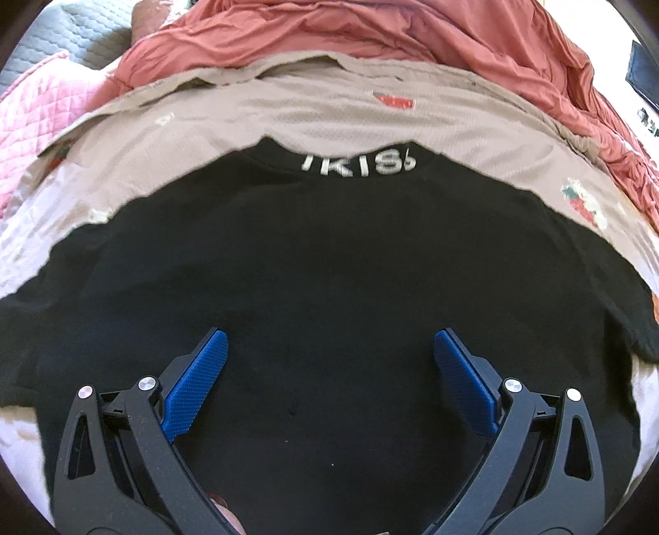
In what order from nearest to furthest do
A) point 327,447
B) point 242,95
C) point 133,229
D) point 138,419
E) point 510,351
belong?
point 138,419 → point 327,447 → point 510,351 → point 133,229 → point 242,95

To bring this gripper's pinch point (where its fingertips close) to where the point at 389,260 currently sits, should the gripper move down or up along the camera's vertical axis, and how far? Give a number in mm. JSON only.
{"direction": "up", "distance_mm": 36}

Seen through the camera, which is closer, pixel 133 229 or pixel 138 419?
pixel 138 419

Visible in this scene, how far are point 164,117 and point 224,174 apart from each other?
9.24 inches

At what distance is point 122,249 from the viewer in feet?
0.422

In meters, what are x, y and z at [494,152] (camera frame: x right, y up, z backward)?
(0.194, 0.129, -0.230)

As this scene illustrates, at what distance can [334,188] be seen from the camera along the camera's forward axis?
0.533ft

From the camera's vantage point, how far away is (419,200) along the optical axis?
0.526 ft

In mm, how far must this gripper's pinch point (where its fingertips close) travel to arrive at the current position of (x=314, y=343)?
25

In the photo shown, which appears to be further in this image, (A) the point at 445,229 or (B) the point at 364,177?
(B) the point at 364,177

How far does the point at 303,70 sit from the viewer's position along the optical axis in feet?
1.074

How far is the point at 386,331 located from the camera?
0.111 metres

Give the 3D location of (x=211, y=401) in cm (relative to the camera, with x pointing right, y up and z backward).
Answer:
(-5.0, -5.9, -8.8)

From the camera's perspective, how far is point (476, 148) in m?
0.230

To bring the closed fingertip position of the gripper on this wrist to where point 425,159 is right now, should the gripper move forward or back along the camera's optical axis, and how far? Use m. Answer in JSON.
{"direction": "forward", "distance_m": 0.059}

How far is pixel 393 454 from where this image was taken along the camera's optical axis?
0.254ft

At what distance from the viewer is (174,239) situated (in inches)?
5.34

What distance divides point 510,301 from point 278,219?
0.146m

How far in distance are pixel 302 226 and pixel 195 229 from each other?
67 millimetres

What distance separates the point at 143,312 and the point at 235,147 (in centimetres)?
16.8

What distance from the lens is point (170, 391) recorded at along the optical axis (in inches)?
2.48

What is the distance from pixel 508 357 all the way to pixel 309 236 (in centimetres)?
12.8

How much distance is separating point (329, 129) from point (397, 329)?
20.3 cm

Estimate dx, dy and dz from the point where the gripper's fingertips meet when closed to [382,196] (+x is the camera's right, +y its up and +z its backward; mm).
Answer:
(35, 79, -30)

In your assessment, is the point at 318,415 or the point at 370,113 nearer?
the point at 318,415

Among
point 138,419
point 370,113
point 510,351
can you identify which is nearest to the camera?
point 138,419

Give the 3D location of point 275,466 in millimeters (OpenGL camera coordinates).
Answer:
(-20, -79, -73)
